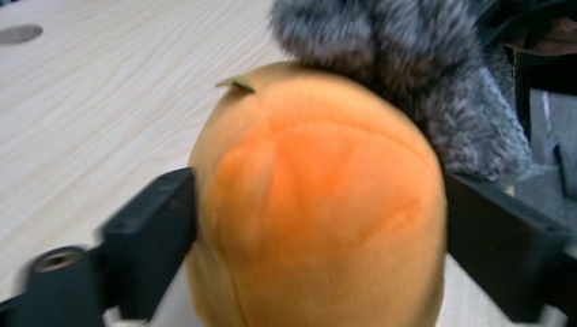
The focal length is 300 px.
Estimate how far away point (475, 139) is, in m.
0.090
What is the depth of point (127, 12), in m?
0.380
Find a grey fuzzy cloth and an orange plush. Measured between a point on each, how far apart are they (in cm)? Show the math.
Grey fuzzy cloth: pixel (399, 44), depth ≈ 8.0 cm
Orange plush: pixel (317, 254), depth ≈ 6.9 cm
Difference in the image plane ≈ 5.8 cm
Depth difference = 8.0 - 6.9 = 1.1 cm
Total distance = √(difference in the image plane² + depth difference²) = √(5.8² + 1.1²) = 5.9 cm
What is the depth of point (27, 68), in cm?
29.2
